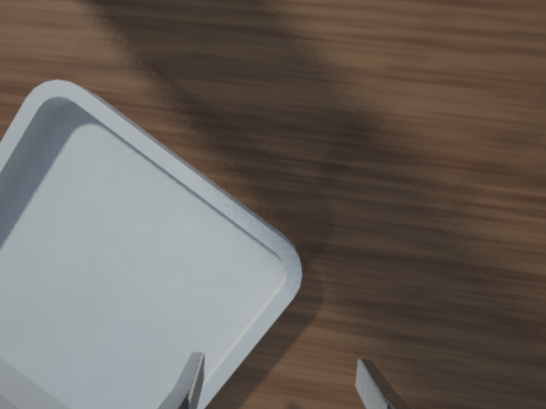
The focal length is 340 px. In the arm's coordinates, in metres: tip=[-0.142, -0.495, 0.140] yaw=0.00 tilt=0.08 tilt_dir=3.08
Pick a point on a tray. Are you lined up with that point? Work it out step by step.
Tray: pixel (102, 282)
Where the gripper would land: (280, 324)
Error right in the image ≈ -0.102 m
Error up in the image ≈ 0.018 m
Image right, in the arm's axes = (cos(yaw), sin(yaw)) = (cos(0.00), sin(0.00)) = (1.000, 0.000)
Image up, in the arm's axes = (-sin(yaw), cos(yaw)) = (0.000, 1.000)
Move = error right · image right + error up · image up = -0.102 · (1.000, 0.000) + 0.018 · (0.000, 1.000) = (-0.102, 0.018) m
New position = tip + move = (-0.142, -0.495) + (-0.102, 0.018) = (-0.244, -0.477) m
Distance to move = √((-0.102)² + 0.018²) = 0.104 m
Lined up (within 0.02 m)? 0.104 ≥ 0.02, so no
